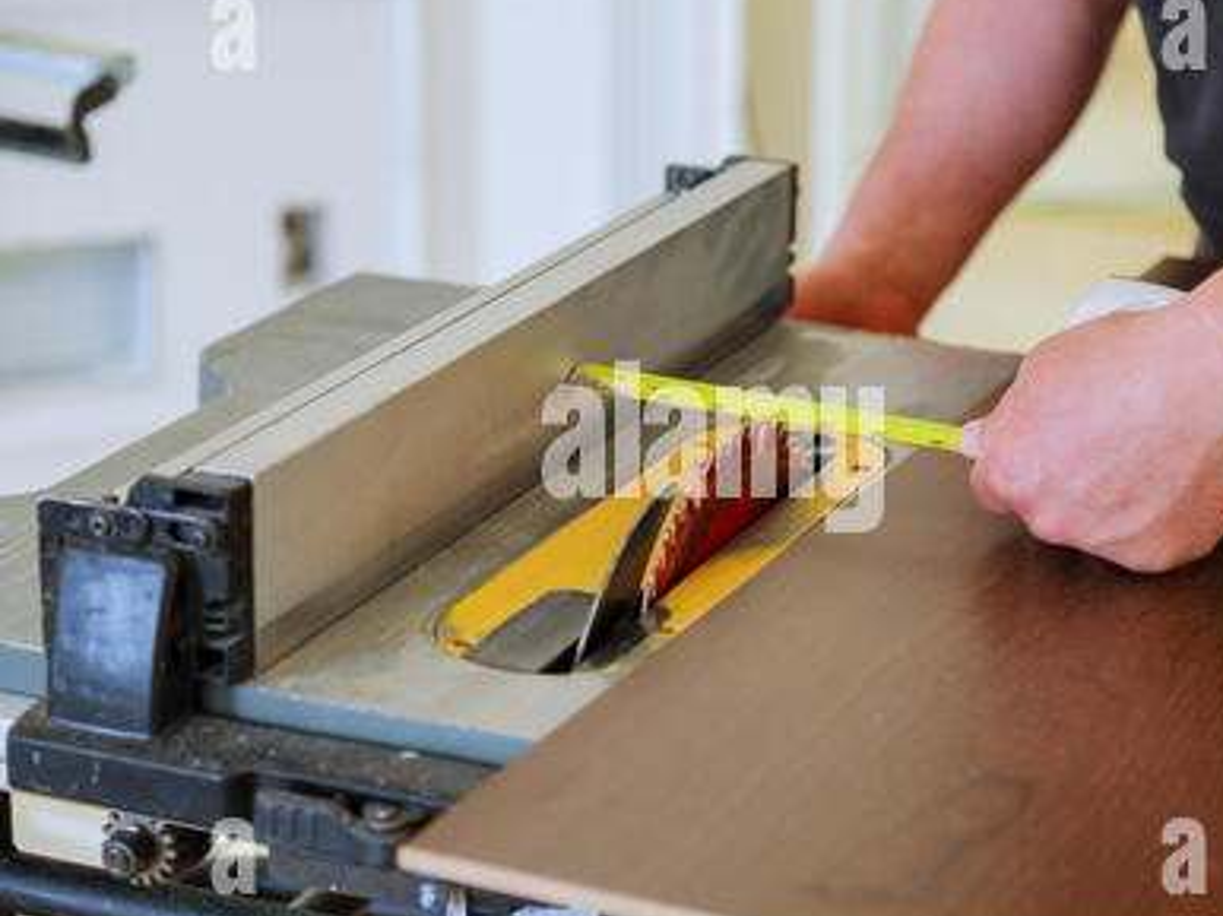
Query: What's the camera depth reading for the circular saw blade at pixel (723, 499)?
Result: 1.38 m.
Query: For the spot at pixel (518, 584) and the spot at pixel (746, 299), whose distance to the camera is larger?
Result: The spot at pixel (746, 299).
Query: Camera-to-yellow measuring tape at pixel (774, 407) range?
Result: 1.46 m.
